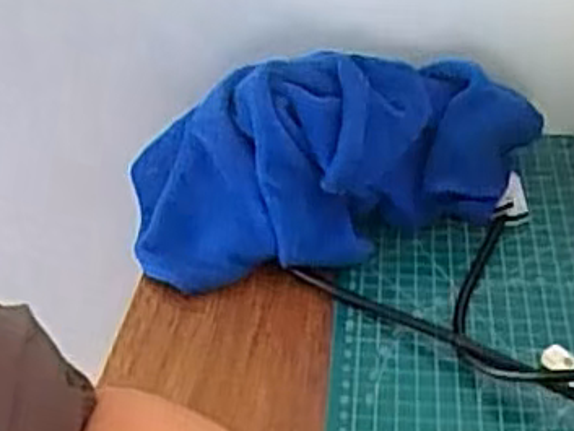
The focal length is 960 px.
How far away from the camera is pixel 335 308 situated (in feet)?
1.709

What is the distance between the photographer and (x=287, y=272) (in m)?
0.540

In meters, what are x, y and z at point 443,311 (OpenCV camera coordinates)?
(0.085, 0.052, 0.526)

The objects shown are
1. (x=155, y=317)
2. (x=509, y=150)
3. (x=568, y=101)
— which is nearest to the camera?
(x=155, y=317)

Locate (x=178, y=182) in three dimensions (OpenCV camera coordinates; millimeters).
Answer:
(-64, -20, 573)

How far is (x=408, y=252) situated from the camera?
56.0 centimetres

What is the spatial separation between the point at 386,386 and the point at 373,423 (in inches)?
0.88

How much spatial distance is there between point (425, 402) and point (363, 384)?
3.2 cm

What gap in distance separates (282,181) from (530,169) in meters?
0.176

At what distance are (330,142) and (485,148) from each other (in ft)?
0.295

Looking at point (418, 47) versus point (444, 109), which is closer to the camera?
point (444, 109)

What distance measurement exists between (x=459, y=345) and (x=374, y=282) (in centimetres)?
6.9

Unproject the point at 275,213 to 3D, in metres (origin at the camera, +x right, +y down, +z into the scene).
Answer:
(-0.006, -0.001, 0.537)

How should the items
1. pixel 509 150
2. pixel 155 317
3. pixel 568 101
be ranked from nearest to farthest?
1. pixel 155 317
2. pixel 509 150
3. pixel 568 101

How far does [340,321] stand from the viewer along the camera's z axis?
517mm

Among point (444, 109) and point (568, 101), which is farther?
point (568, 101)

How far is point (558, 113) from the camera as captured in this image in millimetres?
682

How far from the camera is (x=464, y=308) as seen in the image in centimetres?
52.4

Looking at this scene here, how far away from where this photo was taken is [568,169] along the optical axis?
1.972 ft

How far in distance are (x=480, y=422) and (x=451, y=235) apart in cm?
13.5

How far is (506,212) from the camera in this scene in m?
0.570

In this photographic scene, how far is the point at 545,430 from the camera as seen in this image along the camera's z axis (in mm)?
456

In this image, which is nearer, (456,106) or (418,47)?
(456,106)
